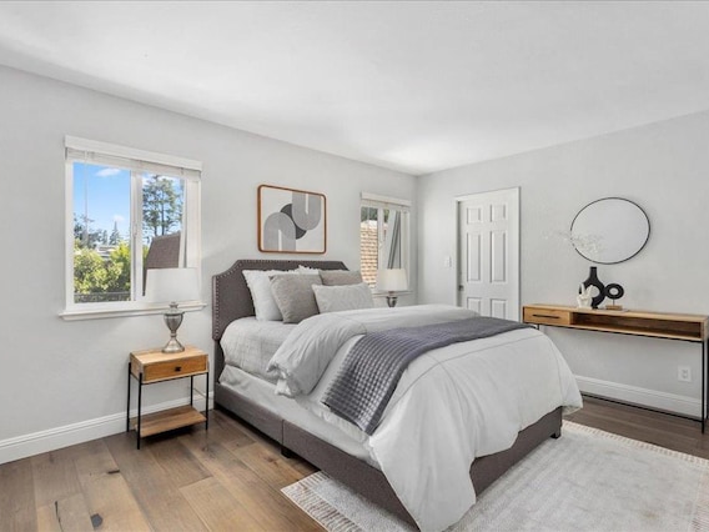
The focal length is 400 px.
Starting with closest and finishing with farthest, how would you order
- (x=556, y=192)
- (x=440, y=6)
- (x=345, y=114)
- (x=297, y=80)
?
(x=440, y=6) → (x=297, y=80) → (x=345, y=114) → (x=556, y=192)

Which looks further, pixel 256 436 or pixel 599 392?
pixel 599 392

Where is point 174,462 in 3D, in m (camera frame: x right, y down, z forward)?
(-1.09, 1.19, 2.41)

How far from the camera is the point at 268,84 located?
2704 millimetres

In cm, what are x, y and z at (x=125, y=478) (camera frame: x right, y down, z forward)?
(-128, 119, 222)

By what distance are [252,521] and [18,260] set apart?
2.13 m

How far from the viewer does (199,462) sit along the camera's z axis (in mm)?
2411

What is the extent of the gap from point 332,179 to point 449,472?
131 inches

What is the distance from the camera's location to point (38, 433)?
251 cm

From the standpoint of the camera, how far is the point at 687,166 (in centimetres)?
331

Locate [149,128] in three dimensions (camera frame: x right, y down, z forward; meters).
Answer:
(-1.57, -1.05, 3.03)

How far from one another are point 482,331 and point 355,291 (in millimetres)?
1278

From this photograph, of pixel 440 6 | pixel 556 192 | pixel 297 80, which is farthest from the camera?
pixel 556 192

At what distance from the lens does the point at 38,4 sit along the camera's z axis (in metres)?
1.88

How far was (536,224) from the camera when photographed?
423 cm

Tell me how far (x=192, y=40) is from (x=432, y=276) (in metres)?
3.82

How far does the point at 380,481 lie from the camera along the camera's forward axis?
5.99ft

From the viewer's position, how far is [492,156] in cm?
448

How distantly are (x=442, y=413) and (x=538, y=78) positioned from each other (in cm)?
224

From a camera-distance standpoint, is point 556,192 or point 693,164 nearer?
point 693,164

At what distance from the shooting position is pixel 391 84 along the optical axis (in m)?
2.72

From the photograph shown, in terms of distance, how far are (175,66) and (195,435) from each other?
245 cm
